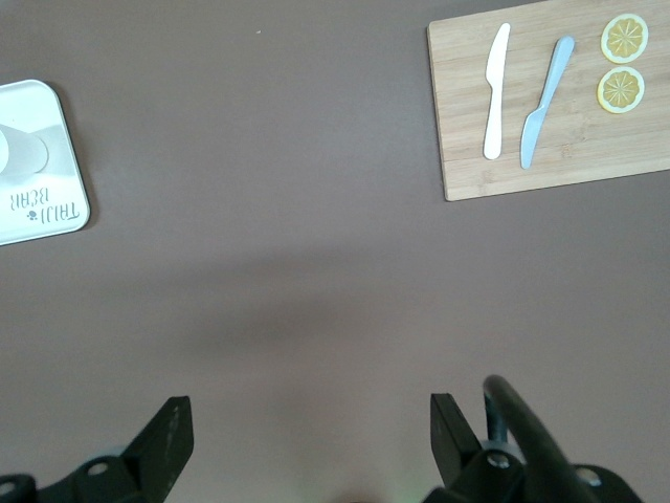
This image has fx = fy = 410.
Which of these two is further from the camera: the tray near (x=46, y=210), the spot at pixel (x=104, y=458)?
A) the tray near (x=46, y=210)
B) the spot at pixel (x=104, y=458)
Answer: A)
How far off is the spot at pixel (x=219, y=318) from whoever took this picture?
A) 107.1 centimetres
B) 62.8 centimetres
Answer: B)
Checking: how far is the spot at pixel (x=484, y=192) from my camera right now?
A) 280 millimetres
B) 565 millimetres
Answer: B)
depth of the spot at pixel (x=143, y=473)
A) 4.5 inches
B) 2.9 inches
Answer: A)
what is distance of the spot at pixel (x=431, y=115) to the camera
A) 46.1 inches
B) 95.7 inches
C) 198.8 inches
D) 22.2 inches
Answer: D)
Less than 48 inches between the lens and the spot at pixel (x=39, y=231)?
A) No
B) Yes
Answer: B)
